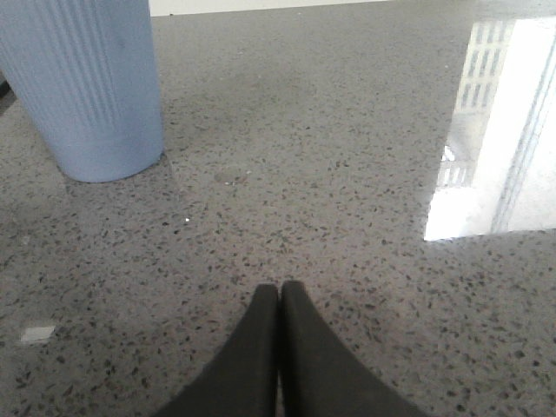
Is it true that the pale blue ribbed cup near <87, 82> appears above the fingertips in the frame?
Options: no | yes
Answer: yes
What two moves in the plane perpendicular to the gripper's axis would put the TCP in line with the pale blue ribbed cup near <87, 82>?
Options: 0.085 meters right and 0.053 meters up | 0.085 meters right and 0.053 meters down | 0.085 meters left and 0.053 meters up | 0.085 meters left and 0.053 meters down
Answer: 0.085 meters left and 0.053 meters up
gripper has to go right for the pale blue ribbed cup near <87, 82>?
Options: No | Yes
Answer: No
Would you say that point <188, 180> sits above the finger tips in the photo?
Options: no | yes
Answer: yes
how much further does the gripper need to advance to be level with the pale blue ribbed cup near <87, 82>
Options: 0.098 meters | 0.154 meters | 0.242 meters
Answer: 0.098 meters
